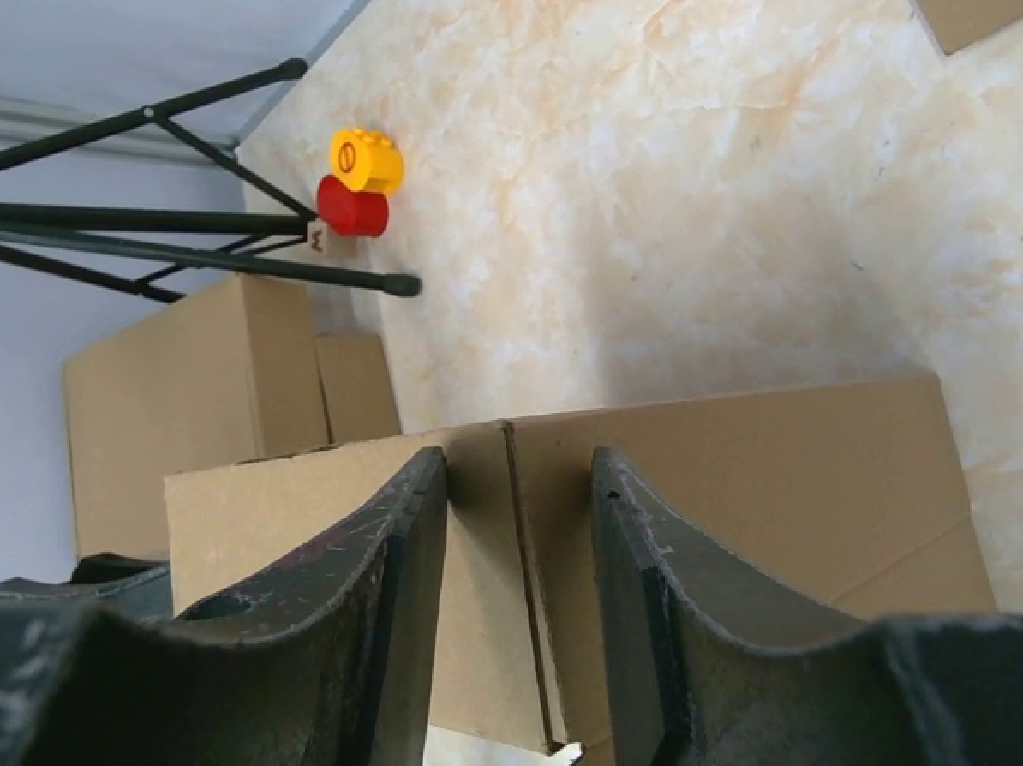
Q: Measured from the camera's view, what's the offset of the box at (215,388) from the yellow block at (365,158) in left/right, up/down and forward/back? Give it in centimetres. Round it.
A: Left 10cm, down 18cm, back 3cm.
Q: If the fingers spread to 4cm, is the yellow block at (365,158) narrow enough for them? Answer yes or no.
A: No.
